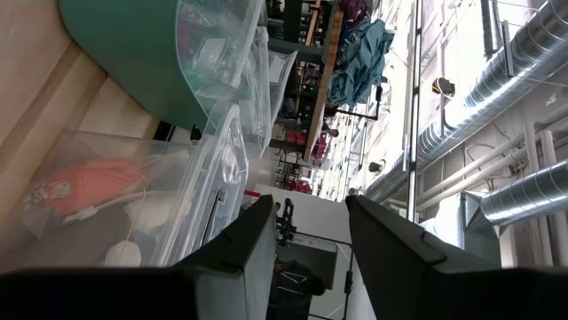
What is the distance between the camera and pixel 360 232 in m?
0.090

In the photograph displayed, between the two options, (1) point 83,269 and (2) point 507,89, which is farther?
(2) point 507,89

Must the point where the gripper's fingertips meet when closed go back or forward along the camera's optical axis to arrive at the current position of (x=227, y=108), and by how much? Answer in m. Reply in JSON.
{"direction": "forward", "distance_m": 0.168}

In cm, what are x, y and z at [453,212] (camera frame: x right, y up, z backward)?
(158.9, -51.6, -265.0)

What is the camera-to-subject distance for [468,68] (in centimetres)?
355.9

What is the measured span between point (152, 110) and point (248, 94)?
5.13 inches

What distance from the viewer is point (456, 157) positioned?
3.504 m

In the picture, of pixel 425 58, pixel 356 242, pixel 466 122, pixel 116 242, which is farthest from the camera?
pixel 425 58

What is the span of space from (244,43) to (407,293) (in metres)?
0.263

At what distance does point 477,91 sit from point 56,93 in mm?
3416

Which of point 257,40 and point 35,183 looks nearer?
point 35,183

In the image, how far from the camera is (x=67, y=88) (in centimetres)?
27.2

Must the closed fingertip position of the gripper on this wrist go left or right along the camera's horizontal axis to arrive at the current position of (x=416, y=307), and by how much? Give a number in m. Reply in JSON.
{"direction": "right", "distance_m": 0.018}

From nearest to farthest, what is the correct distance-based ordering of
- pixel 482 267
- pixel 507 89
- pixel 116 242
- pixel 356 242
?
pixel 482 267 → pixel 356 242 → pixel 116 242 → pixel 507 89

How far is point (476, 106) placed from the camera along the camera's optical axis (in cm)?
290.3

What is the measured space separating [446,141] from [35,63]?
390.1 centimetres

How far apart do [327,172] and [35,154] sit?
4.888 metres

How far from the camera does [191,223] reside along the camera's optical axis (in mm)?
231

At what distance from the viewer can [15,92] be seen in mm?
226

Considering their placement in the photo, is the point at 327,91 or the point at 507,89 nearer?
the point at 327,91

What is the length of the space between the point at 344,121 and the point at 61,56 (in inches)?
197.97

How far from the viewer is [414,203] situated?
11.723 ft

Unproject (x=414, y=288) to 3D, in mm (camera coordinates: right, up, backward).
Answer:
(29, -28, -61)

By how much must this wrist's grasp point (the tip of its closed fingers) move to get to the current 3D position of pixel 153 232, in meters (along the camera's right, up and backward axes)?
(-0.117, -0.043, -0.124)

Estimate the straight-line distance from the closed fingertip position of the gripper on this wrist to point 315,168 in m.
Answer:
4.836

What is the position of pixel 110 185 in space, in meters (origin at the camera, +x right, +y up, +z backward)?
(-0.159, -0.026, -0.262)

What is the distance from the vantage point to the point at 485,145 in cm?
306.7
